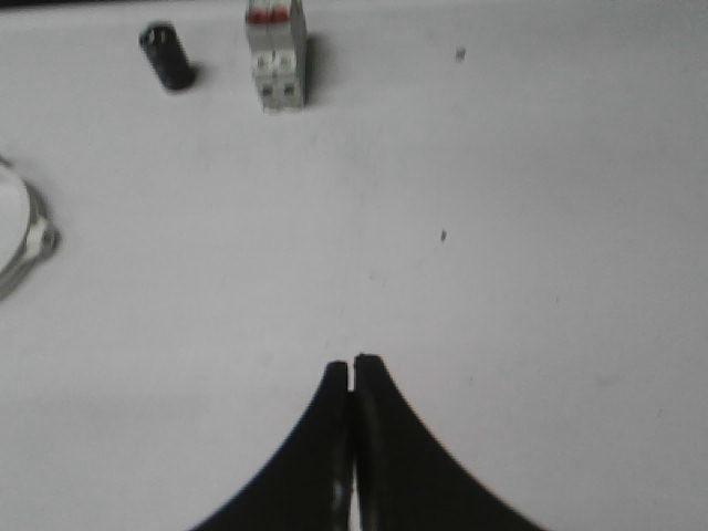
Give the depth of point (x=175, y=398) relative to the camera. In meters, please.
Maybe 0.354 m.
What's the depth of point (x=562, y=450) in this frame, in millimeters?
Its depth is about 321 mm.
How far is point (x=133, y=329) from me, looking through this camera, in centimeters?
That's 37.9 cm.
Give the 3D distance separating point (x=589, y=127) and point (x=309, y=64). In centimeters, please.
23.9 cm or so.
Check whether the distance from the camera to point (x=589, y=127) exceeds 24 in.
Nope
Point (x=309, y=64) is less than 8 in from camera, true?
Nope
